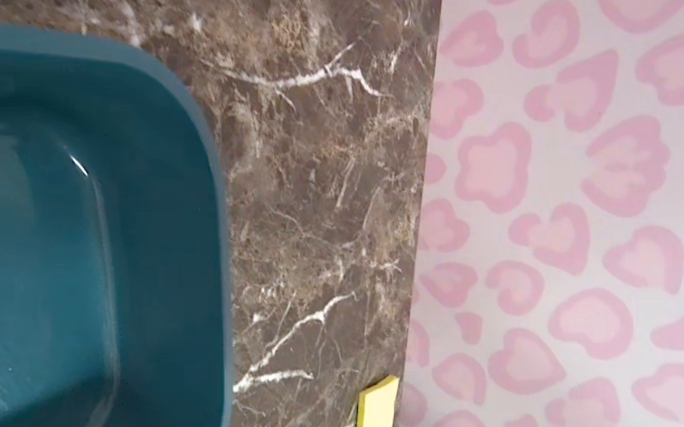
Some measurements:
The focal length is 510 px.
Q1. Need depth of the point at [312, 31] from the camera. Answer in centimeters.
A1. 36.2 centimeters.

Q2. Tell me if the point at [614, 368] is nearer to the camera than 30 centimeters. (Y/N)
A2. N

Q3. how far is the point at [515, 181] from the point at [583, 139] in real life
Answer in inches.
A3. The distance is about 2.7 inches.

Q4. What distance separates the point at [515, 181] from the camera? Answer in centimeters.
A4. Its depth is about 64.3 centimeters.

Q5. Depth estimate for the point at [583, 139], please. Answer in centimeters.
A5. Roughly 61.6 centimeters from the viewpoint.

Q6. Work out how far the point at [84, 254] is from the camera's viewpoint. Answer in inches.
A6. Roughly 7.9 inches.

